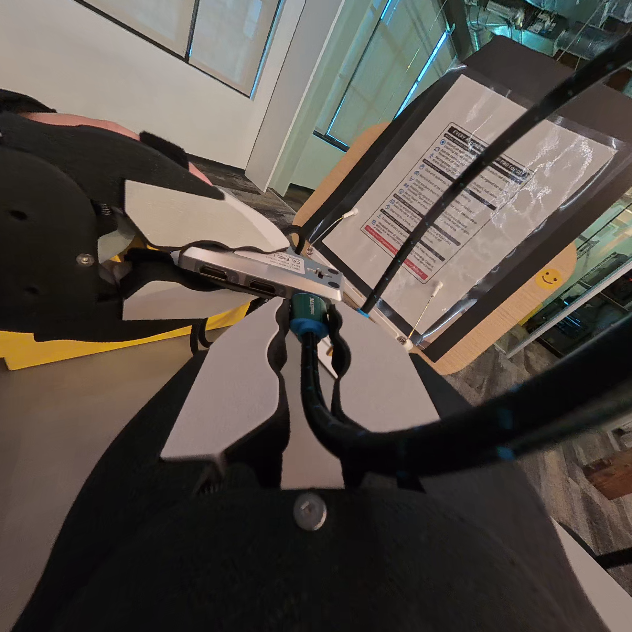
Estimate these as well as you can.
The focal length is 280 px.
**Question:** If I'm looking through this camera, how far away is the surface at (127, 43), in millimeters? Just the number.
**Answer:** 2040

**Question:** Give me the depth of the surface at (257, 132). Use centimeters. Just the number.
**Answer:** 322.0

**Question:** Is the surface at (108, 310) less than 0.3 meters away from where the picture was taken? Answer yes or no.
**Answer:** yes

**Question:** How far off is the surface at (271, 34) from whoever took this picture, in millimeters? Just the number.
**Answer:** 2655

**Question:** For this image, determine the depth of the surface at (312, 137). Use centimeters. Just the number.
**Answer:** 379.3

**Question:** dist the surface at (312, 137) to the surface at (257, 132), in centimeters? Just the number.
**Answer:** 90.5

